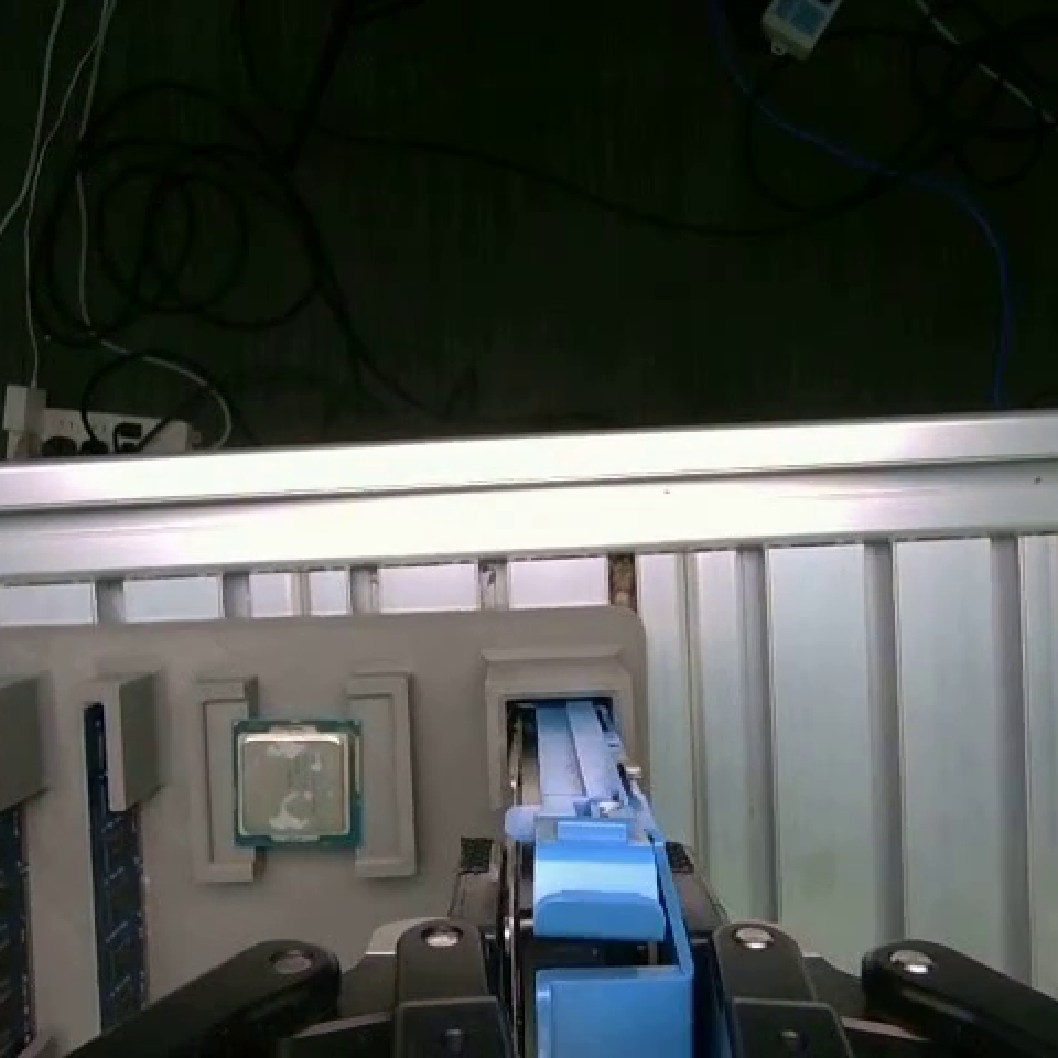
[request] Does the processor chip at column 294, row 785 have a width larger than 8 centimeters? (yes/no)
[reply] no
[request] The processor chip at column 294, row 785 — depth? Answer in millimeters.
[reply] about 251 millimeters
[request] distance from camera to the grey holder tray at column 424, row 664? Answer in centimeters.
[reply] about 26.3 centimeters
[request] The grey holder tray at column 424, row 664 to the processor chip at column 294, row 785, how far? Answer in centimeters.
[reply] about 5.1 centimeters
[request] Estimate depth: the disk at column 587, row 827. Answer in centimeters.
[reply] about 14.0 centimeters
